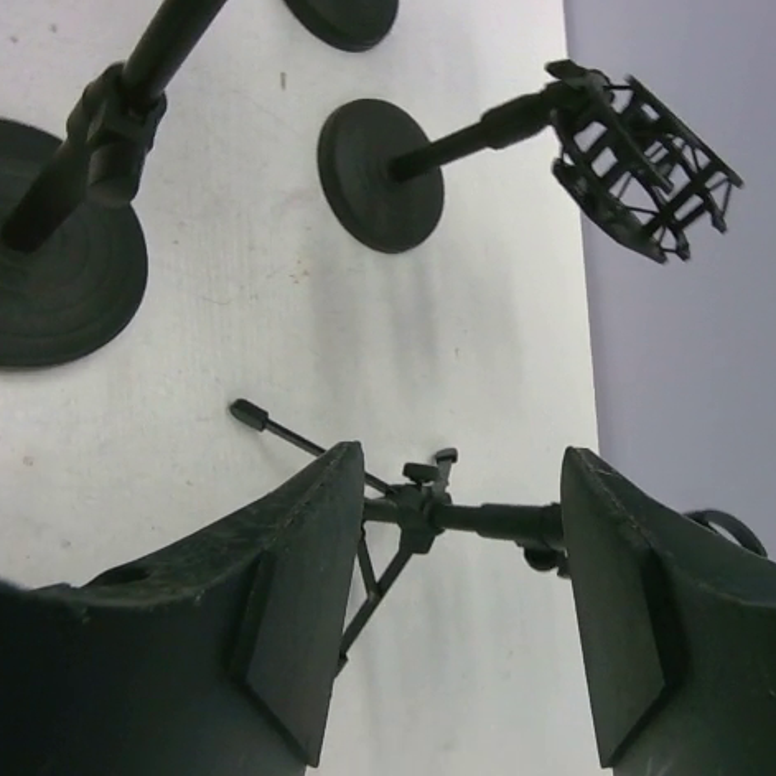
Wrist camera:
how far till the fingertips are even with the thin black rod at (x=186, y=12)
Tell me briefly.
The thin black rod at (x=186, y=12): 3.9 inches.
Looking at the image, how far left or right of the fingertips is the thin black rod at (x=186, y=12)? Tell me briefly.
2.8 inches left to line up with the thin black rod at (x=186, y=12).
